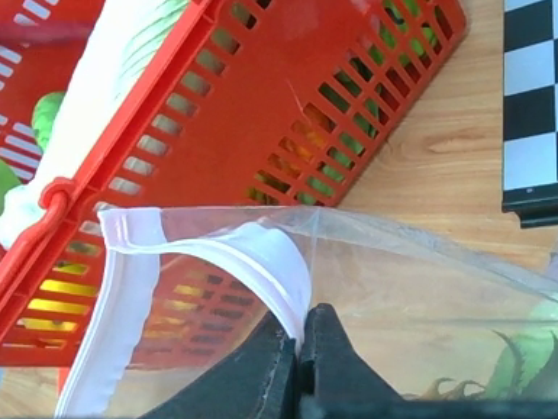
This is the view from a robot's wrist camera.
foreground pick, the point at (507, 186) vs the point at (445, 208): The point at (507, 186).
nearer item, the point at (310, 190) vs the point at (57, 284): The point at (57, 284).
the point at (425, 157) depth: 0.502 metres.
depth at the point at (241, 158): 0.440 metres.
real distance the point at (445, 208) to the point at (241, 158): 0.162 metres.
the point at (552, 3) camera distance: 0.429 metres.
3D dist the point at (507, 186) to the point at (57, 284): 0.303 metres.
